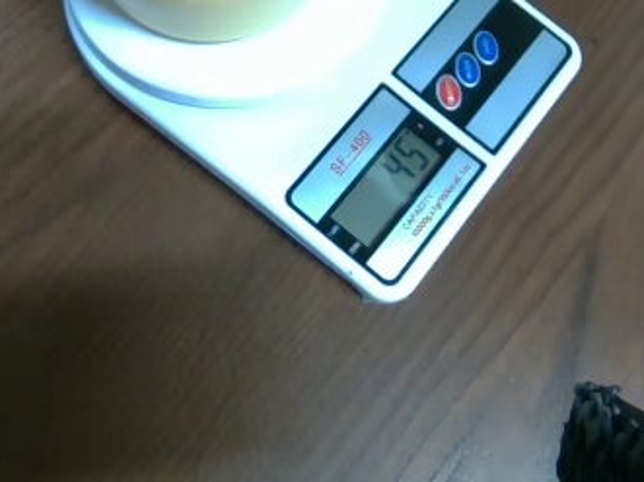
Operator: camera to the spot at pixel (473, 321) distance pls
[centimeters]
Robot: 25.9cm.
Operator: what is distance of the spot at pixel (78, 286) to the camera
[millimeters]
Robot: 250mm.
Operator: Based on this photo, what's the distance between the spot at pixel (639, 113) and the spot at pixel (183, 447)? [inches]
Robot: 9.6in.
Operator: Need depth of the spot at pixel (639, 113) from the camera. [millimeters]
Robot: 294mm.
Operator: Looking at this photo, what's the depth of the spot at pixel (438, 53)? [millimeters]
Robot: 272mm.
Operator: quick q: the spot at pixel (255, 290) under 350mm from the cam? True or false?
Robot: True.
